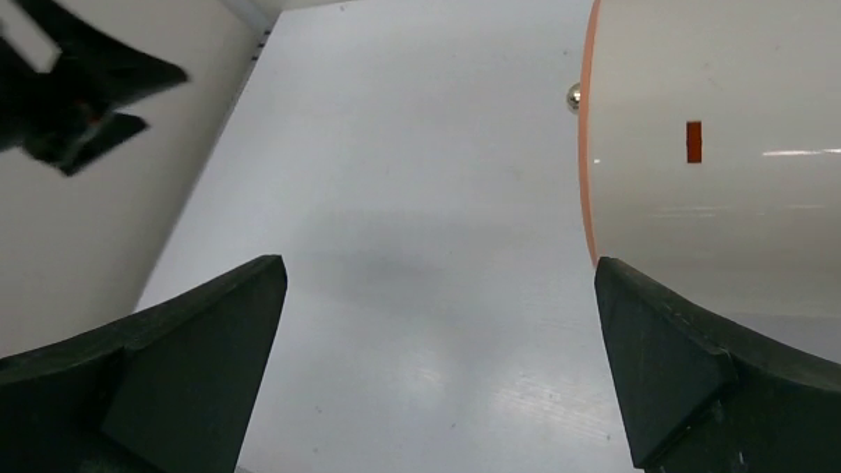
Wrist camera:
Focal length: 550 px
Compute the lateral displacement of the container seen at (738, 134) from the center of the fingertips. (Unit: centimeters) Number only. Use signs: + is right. 14.7
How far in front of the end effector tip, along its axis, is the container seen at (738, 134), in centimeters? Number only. 12.3
